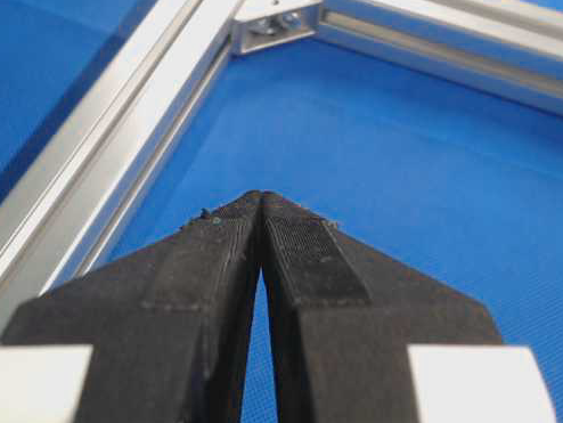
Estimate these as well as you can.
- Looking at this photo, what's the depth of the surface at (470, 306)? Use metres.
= 0.080
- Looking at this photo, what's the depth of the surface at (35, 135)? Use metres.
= 0.271
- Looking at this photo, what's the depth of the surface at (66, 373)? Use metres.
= 0.068
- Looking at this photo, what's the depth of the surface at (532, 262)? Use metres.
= 0.262
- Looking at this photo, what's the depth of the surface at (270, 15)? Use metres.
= 0.294
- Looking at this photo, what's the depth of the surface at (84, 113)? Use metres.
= 0.242
